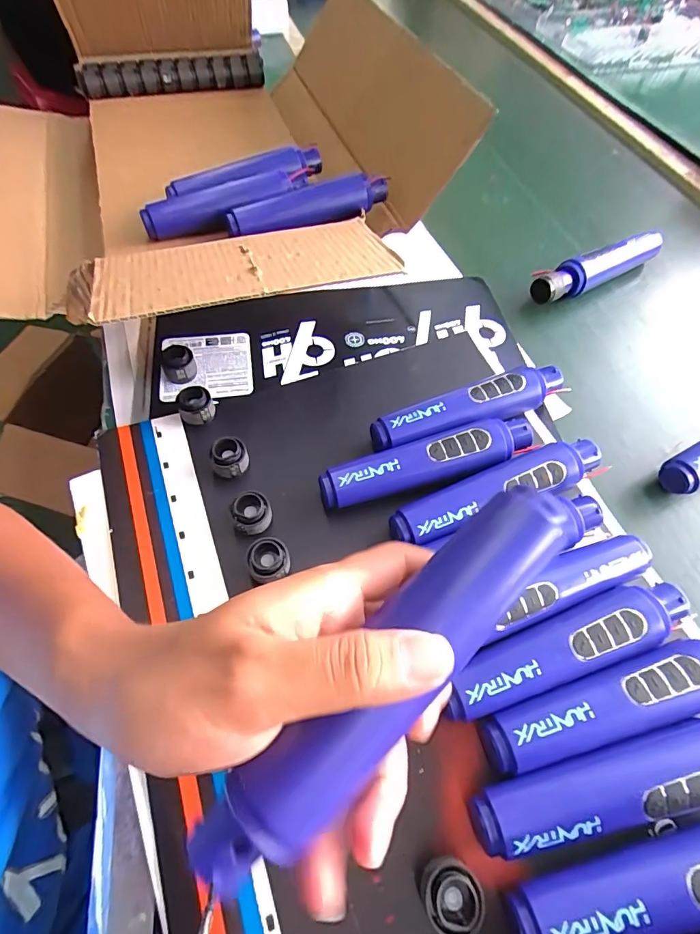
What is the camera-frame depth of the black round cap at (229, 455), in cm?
35.5
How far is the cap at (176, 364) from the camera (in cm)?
40.9
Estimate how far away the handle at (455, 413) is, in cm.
37.8
